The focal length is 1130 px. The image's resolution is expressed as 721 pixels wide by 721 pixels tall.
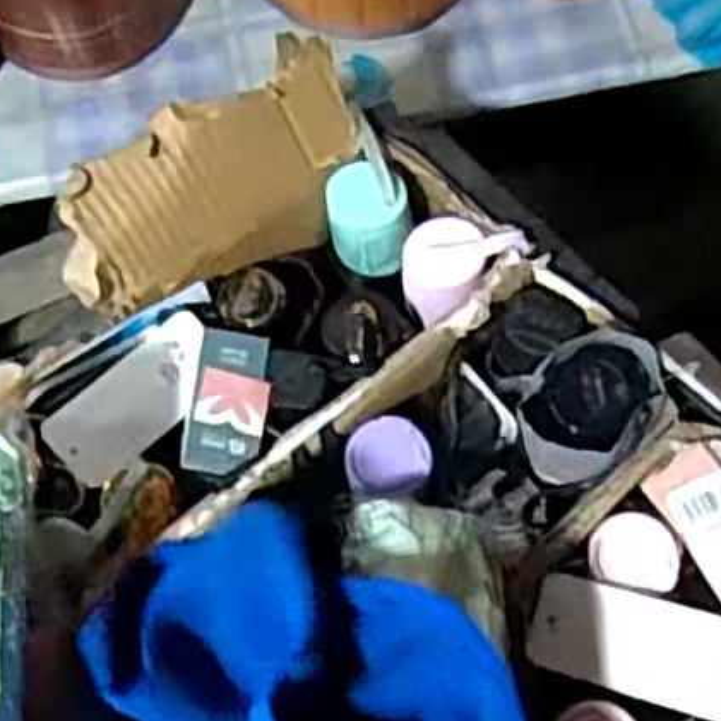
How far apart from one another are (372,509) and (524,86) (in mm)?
371

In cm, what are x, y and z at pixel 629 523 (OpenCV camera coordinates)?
(11.6, 7.1, 48.7)

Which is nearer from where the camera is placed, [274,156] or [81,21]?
[274,156]

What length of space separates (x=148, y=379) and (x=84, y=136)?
0.254m

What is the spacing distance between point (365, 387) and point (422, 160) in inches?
5.08

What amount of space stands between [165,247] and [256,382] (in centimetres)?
7.9

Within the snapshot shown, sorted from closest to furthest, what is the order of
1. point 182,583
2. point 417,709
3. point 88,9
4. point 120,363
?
point 417,709, point 182,583, point 120,363, point 88,9

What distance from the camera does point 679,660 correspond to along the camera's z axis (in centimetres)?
45.4

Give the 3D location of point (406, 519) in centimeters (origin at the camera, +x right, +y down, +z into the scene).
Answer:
(1.9, 6.5, 45.5)

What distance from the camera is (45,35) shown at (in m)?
0.706

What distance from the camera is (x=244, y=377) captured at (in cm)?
52.6

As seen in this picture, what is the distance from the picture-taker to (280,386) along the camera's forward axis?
1.744ft

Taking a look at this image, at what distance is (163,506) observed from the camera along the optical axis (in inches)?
19.91

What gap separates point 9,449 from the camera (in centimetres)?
41.7

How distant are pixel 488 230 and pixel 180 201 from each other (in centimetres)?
14.7

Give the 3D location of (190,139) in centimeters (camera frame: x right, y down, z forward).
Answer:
(-7.9, -10.3, 53.3)

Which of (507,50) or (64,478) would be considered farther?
(507,50)

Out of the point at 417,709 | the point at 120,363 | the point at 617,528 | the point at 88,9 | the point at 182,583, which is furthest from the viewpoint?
the point at 88,9

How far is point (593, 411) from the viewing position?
48.0 cm

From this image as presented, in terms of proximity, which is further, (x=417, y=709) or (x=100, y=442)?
(x=100, y=442)

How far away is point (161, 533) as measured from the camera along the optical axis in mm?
491

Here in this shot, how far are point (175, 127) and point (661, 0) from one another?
1.267 feet

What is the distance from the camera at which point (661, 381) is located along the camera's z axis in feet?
1.640
